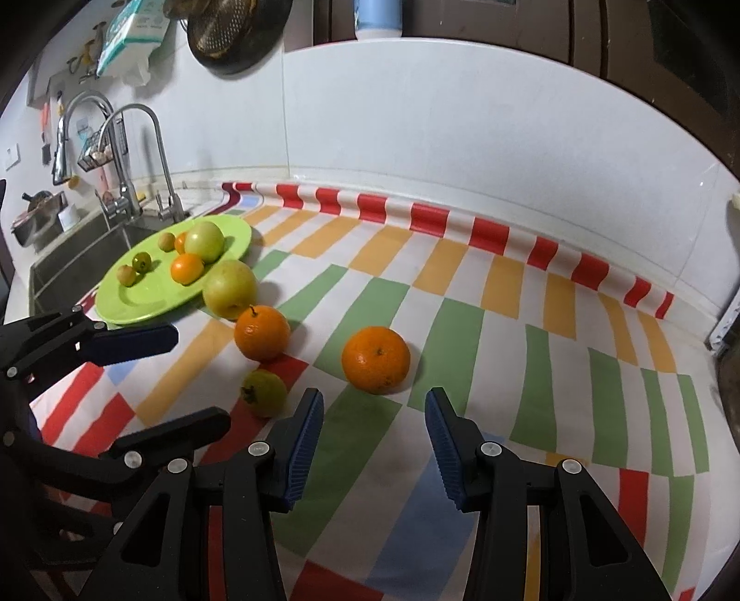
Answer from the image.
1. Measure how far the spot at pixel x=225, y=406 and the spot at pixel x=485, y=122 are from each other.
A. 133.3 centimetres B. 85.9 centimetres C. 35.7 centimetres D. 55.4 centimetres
C.
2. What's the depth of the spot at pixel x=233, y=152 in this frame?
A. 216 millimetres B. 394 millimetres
B.
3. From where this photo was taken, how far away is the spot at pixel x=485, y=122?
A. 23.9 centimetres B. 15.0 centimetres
A.
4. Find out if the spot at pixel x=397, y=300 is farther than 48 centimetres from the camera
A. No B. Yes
A.
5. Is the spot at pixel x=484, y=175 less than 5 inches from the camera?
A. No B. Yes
A.
